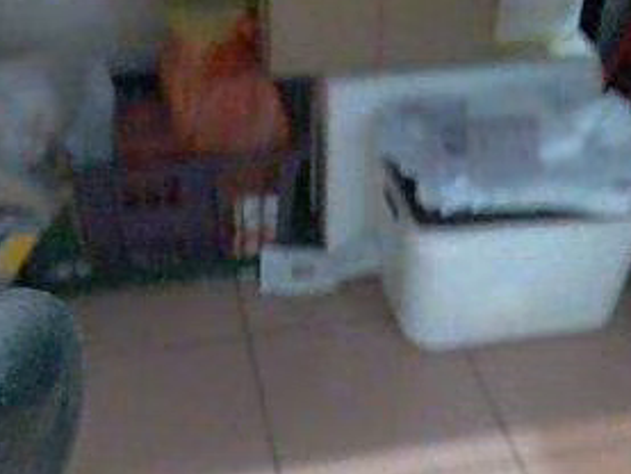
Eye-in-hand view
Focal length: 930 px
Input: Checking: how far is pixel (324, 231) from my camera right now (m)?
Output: 1.31
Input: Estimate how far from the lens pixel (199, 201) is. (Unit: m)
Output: 1.26
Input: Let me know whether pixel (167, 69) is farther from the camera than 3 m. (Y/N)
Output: N
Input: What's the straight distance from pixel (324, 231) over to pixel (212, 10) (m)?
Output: 0.34
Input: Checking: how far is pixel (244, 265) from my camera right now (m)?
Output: 1.32
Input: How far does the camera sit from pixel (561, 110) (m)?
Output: 1.14
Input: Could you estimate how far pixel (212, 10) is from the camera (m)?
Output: 1.16
